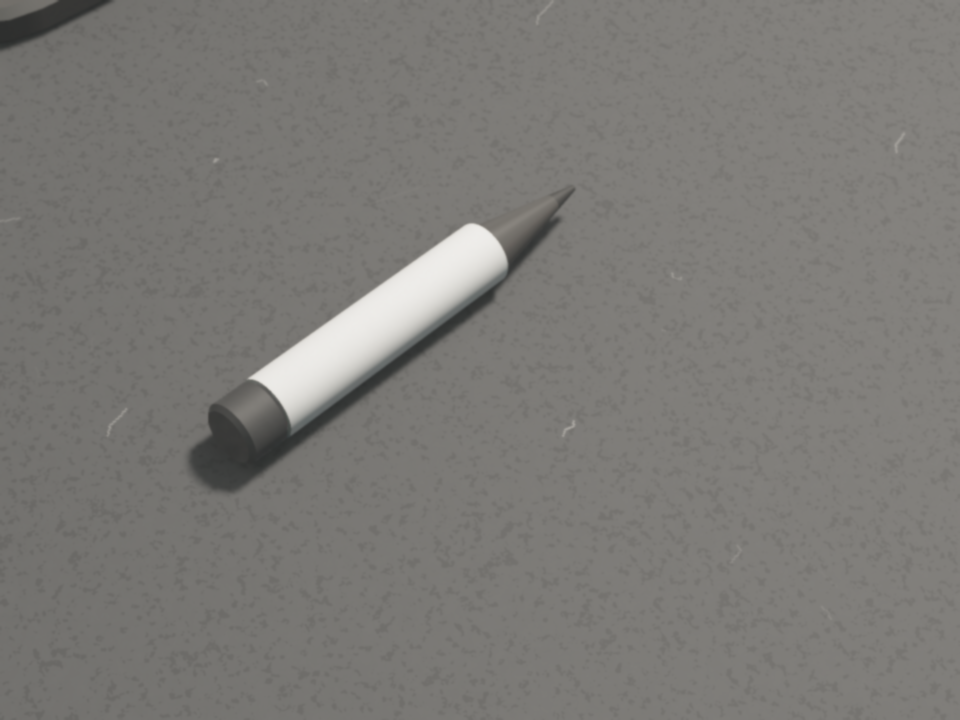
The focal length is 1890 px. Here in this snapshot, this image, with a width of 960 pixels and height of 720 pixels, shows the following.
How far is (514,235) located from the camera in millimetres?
388

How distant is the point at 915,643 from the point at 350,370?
11.7cm

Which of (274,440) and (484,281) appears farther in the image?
(484,281)

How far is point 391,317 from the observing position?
36.8cm

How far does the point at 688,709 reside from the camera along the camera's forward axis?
1.090ft

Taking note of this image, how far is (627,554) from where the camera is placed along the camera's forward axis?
0.352 meters

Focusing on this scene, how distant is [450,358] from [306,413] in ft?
0.119

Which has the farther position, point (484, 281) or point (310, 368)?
point (484, 281)

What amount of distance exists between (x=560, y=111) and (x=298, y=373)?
0.107 m

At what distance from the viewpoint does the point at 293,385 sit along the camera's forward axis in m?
0.355

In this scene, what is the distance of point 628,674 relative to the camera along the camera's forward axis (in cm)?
33.6

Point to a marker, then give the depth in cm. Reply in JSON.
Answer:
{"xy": [373, 331], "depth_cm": 36.5}

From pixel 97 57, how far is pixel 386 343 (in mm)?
112

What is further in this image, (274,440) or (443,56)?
(443,56)

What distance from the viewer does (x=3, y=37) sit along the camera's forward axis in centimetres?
42.4

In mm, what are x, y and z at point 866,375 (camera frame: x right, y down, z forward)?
(79, 3, 386)

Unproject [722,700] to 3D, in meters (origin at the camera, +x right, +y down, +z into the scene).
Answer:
(0.043, 0.060, 0.334)

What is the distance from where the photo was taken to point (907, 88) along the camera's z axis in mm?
444
